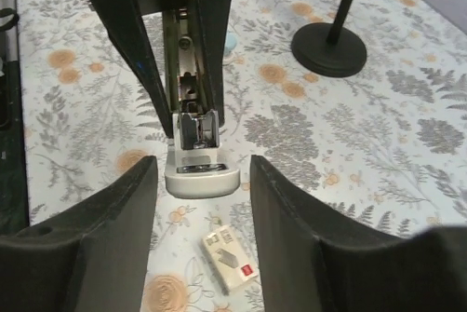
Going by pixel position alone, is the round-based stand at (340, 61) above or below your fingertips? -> above
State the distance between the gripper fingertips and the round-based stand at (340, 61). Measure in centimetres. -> roughly 43.3 centimetres
